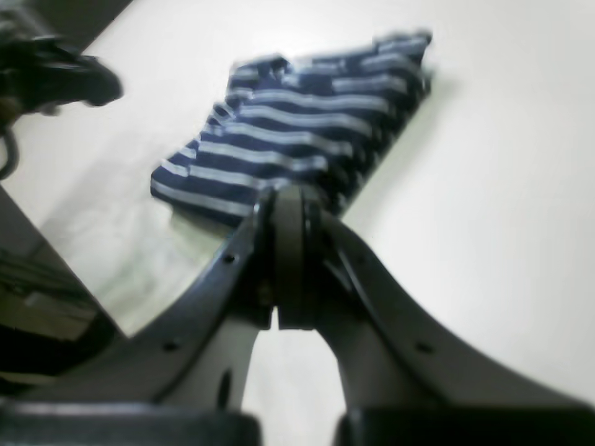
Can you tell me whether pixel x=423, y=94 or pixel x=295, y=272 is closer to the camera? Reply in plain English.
The nearer one is pixel x=295, y=272.

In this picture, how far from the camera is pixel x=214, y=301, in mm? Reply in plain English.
Looks like 70 millimeters.

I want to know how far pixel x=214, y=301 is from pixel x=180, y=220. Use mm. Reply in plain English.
Around 343 millimeters.

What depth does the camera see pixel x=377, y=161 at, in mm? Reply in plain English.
The depth is 323 millimeters.

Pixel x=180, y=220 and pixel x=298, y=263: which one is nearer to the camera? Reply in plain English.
Looks like pixel x=298, y=263.

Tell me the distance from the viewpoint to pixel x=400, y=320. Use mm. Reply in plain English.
Pixel x=400, y=320 sits about 64 millimeters away.

